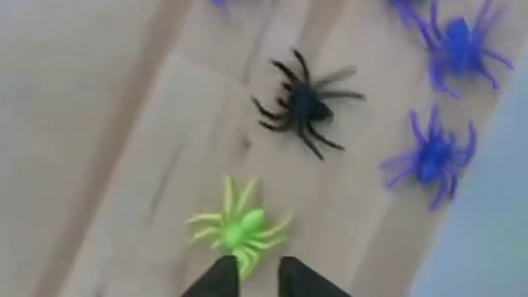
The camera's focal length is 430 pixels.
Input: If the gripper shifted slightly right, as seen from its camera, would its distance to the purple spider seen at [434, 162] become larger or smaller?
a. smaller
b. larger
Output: a.
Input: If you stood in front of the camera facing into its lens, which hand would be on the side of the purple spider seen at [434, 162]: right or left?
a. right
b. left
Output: b.
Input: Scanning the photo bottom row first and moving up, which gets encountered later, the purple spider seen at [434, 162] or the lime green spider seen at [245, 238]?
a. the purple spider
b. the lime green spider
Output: a.
